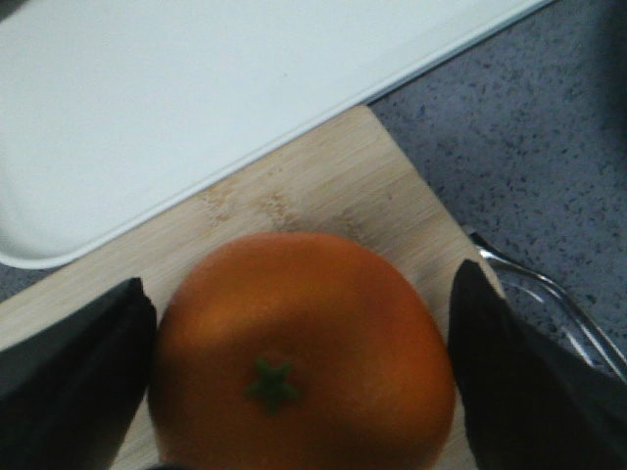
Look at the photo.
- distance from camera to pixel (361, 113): 17.9 centimetres
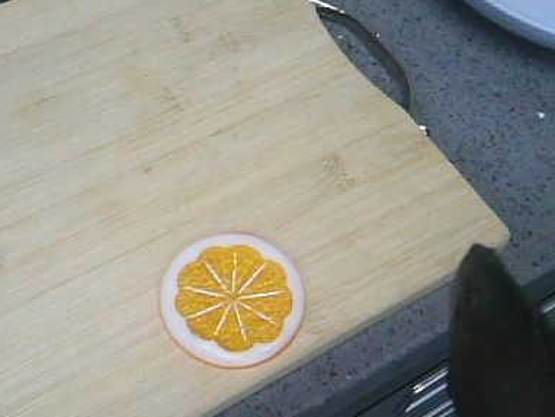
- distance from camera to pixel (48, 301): 28.6 centimetres
